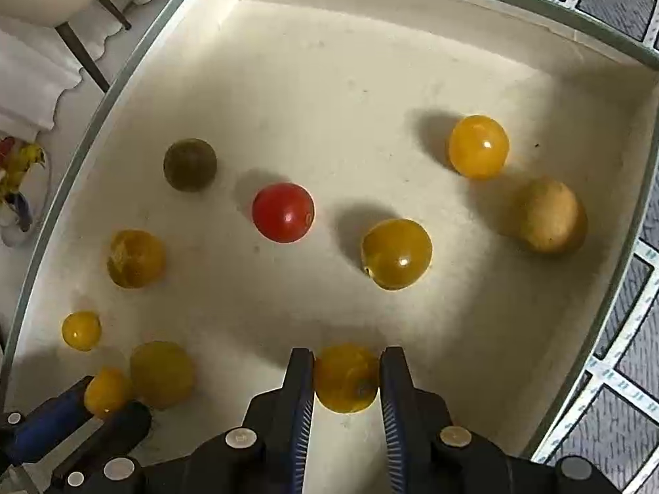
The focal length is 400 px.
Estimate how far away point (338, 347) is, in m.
0.121
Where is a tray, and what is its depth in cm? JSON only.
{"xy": [326, 74], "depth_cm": 15.7}
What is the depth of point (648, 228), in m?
0.112
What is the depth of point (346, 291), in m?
0.138
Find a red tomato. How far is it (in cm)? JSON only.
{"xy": [282, 210], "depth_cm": 13.1}
